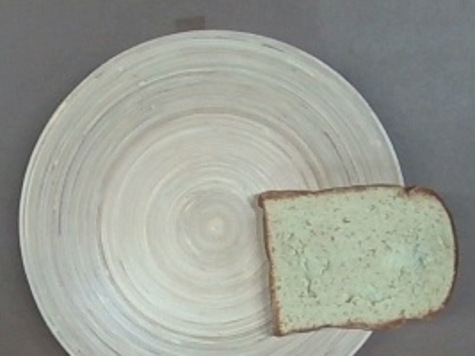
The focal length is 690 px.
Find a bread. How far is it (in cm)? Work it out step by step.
Position in the image: (363, 257)
Edges: (270, 264), (456, 250)
Size in pixels = √((456 − 270)² + (264 − 250)²) = 187 px
True size ≈ 13.9 cm
Distance from the camera = focal length × true size ÷ size in pixels = 690 × 13.9 ÷ 187 = 51.3 cm
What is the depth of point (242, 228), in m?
0.566
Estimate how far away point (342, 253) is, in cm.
53.0
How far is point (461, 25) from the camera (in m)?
0.543
